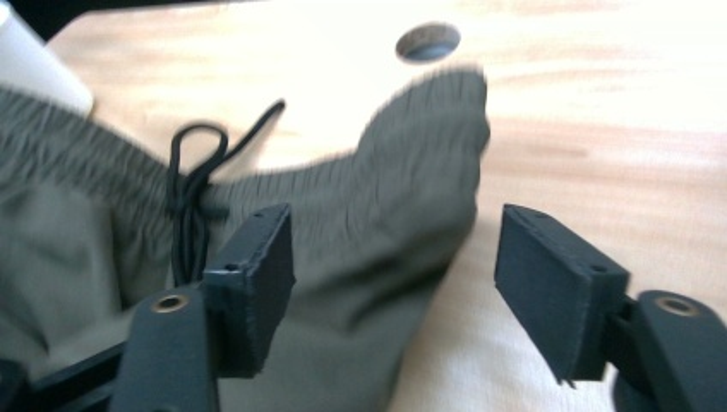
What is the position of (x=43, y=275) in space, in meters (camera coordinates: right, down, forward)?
(-0.164, 0.036, 0.191)

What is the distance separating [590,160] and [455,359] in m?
0.126

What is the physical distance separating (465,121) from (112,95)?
0.386 metres

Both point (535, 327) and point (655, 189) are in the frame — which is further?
point (655, 189)

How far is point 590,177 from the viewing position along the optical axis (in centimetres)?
19.0

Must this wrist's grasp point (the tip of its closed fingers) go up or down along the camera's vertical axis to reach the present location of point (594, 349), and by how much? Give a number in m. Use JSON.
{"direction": "down", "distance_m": 0.020}

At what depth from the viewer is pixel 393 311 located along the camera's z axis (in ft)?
0.549

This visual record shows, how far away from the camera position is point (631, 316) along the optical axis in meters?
0.064

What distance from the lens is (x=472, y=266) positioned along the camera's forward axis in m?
0.182

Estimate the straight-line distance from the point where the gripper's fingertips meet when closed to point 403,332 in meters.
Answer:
0.071

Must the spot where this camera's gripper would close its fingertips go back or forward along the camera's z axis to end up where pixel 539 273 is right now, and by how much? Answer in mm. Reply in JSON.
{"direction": "back", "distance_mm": 31}

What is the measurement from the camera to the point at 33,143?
20.6 centimetres

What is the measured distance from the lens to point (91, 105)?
373 mm

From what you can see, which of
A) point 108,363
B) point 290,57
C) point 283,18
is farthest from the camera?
point 283,18

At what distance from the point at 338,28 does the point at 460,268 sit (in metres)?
0.252

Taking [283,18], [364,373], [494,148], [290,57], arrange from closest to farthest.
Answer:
[364,373]
[494,148]
[290,57]
[283,18]

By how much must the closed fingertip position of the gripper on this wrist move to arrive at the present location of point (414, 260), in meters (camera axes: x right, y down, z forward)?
(0.013, 0.017, 0.047)

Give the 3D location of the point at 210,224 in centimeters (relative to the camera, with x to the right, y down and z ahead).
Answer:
(-9.5, 1.1, 23.1)

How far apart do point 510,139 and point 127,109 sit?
344 millimetres

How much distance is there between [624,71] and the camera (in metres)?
0.222

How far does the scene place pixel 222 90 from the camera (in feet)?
1.075

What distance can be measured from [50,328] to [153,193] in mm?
88

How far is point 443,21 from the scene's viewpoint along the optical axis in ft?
0.974

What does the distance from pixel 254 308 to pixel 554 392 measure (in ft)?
0.437

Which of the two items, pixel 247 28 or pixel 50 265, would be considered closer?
pixel 50 265

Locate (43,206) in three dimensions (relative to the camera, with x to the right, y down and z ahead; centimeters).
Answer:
(-17.3, 0.1, 20.0)

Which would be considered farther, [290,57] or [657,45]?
[290,57]
